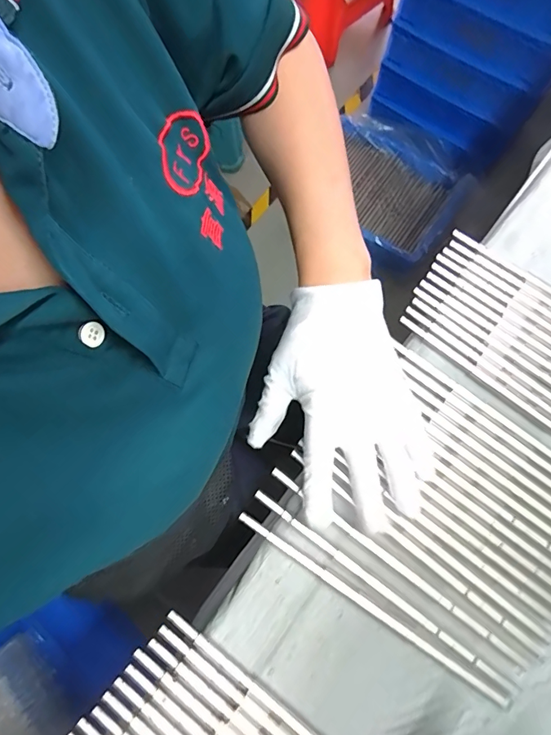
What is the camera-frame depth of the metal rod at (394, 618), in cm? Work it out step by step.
Opposite edges: (247, 512), (508, 700)
Real size across the line of sight ≈ 22.0 cm
Size in the image = sqrt((508 - 247)^2 + (700 - 512)^2) = 322 px
Focal length ≈ 430 px
Depth = focal length * real size / size in the image = 430 * 22.0 / 322 = 29.4 cm
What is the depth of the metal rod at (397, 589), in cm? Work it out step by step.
Opposite edges: (277, 473), (536, 656)
Real size across the line of sight ≈ 21.9 cm
Size in the image = sqrt((536 - 277)^2 + (656 - 473)^2) = 317 px
Depth = focal length * real size / size in the image = 430 * 21.9 / 317 = 29.7 cm
